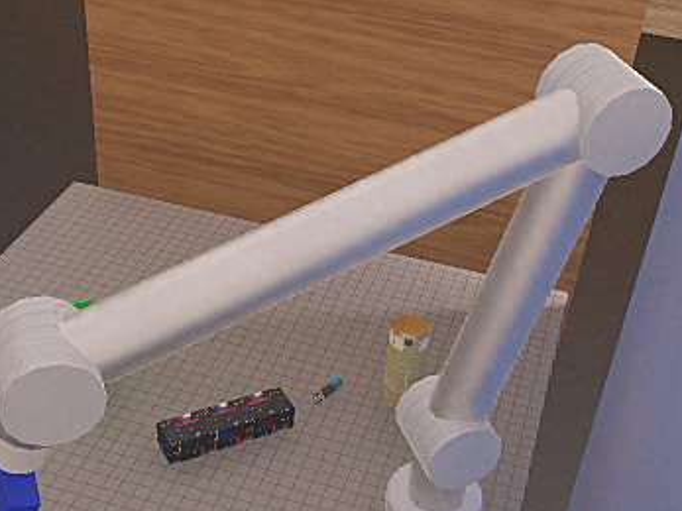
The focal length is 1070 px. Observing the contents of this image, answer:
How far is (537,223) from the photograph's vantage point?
1.080 m

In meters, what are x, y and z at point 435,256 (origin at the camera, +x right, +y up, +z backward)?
(0.167, -0.003, -1.903)

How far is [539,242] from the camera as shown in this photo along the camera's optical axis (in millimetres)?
1085

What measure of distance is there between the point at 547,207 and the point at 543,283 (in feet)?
0.285

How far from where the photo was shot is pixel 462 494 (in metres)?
1.276

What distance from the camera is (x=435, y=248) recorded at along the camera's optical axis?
74.59 inches

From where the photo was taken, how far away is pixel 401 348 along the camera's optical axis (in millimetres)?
1409

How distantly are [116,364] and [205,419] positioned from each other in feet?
1.494

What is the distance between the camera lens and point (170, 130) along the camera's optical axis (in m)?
1.922

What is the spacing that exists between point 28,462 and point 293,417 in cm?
48.6

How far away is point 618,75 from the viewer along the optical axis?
100.9 cm

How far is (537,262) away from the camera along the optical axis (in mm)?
1095

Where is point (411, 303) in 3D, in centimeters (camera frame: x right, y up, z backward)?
(11.1, -7.6, -168.1)

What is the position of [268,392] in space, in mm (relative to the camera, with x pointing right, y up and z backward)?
(-97, -183, -1430)

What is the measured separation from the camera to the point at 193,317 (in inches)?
37.24
